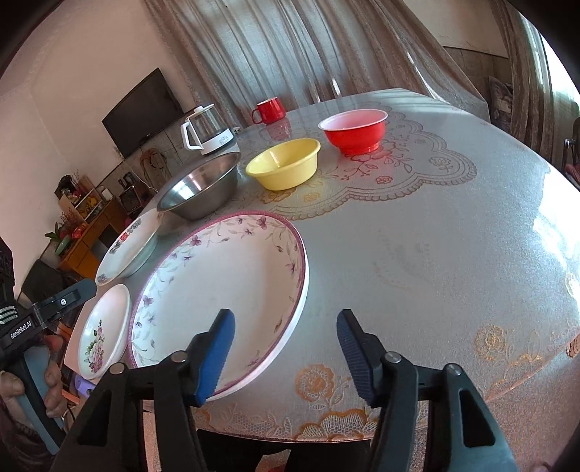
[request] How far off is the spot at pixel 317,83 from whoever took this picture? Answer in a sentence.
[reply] From the viewpoint of this photo, the spot at pixel 317,83 is 1.43 m away.
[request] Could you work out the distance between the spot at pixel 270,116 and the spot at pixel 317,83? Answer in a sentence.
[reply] From the spot at pixel 270,116 to the spot at pixel 317,83 it is 1.22 m.
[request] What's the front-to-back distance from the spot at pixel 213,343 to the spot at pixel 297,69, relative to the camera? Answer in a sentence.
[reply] With the spot at pixel 213,343 set to zero depth, the spot at pixel 297,69 sits at 1.26 m.
